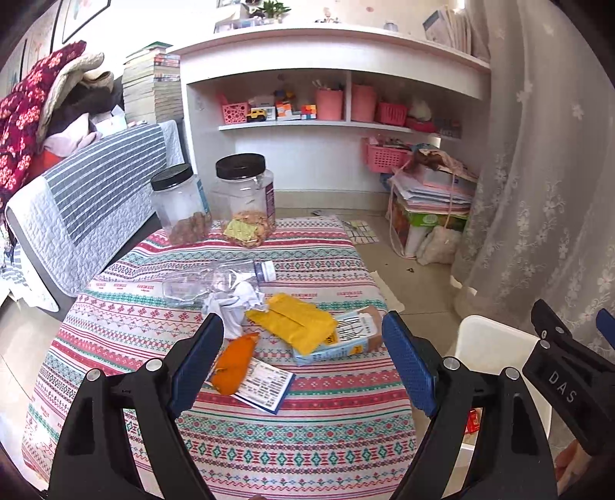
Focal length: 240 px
Out of the small carton near (356, 333) and the surface at (284, 236), which is closer in?
The small carton near (356, 333).
Out of the striped tablecloth near (308, 442) and the orange wrapper near (233, 364), which is closer in?
The striped tablecloth.
Out of the printed packet near (265, 385) and the yellow wrapper near (296, 321), which is closer in?
The printed packet.
Out of the surface at (336, 136) and the surface at (435, 277), which is closer in?
The surface at (435, 277).
Out of the surface at (256, 256) and the surface at (339, 303), which is closer in?
The surface at (339, 303).
Out of the surface at (355, 228) and the surface at (218, 69), which is closer in?
The surface at (218, 69).
Please estimate how far the yellow wrapper near (296, 321) lies from the printed packet near (265, 385). I need it in millimeters.
~84 mm.
